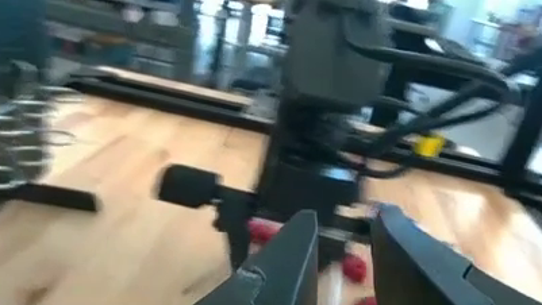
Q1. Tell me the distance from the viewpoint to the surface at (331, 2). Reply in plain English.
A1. Roughly 25.6 centimetres.

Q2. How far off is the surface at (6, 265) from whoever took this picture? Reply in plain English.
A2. Roughly 34.3 centimetres.

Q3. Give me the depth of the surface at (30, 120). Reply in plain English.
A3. Looks like 37.4 centimetres.

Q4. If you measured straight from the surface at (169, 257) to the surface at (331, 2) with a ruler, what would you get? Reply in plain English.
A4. Around 25.2 centimetres.

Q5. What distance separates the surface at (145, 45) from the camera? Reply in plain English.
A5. Close to 211.1 centimetres.

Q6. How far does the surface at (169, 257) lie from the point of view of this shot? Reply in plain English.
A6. The surface at (169, 257) sits about 38.4 centimetres away.

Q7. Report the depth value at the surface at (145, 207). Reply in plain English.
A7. I'd estimate 45.1 centimetres.

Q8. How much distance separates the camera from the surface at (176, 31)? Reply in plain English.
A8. That's 207.6 centimetres.

